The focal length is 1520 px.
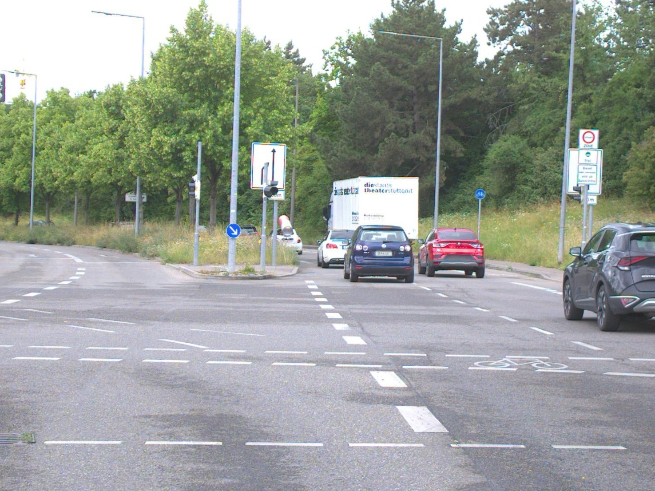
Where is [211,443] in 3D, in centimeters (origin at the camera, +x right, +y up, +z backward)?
(-79, -135, -1040)

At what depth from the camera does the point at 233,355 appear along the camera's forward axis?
57.2 ft

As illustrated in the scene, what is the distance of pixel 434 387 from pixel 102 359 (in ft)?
14.1

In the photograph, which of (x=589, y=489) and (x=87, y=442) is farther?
(x=87, y=442)

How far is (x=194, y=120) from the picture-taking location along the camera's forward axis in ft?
201

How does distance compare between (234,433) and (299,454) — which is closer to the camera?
(299,454)

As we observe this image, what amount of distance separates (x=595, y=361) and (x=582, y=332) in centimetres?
530

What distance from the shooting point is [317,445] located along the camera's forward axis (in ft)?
34.0

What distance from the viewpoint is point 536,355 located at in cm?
1820

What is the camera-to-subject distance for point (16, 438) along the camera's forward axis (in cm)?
1061

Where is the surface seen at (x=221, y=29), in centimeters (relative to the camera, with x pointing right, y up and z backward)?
(-438, 884, -6274)

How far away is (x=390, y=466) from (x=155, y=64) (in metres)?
64.2

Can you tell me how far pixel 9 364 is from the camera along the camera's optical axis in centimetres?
1576

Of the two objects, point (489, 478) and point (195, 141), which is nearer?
point (489, 478)

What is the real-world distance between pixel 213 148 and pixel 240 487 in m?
43.8

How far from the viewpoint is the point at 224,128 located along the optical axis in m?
61.0

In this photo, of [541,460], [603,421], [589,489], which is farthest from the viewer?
[603,421]

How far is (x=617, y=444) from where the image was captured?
10633mm

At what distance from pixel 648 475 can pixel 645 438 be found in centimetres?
165

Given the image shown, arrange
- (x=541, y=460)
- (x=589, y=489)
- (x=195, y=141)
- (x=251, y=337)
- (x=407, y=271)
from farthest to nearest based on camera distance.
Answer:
(x=195, y=141) > (x=407, y=271) > (x=251, y=337) > (x=541, y=460) > (x=589, y=489)

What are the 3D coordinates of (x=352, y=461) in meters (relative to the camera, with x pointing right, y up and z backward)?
(0.16, -1.36, -9.66)

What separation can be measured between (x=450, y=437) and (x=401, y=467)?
1.50 meters

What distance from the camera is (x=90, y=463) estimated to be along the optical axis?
958 cm
